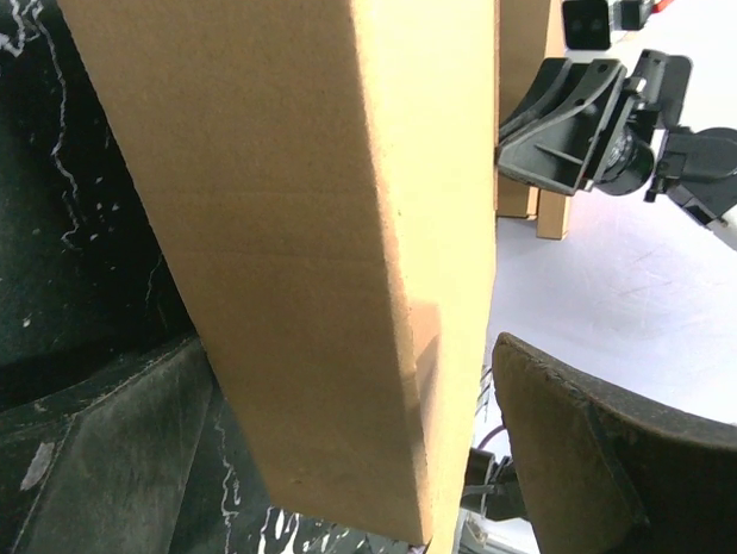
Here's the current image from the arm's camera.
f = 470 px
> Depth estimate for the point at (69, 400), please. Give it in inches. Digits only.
3.3
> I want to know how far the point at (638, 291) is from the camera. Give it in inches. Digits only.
26.3
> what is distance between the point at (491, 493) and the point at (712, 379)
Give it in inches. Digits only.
15.9
